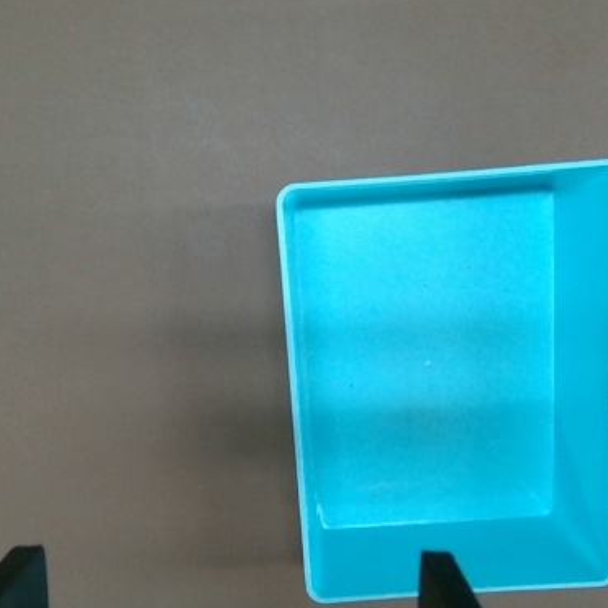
The distance between the camera and the blue box near (x=448, y=384) comes out to 0.56 m.
Centering the tool tip on the blue box near (x=448, y=384) calls for a sideways translation of 0.16 m to the right.
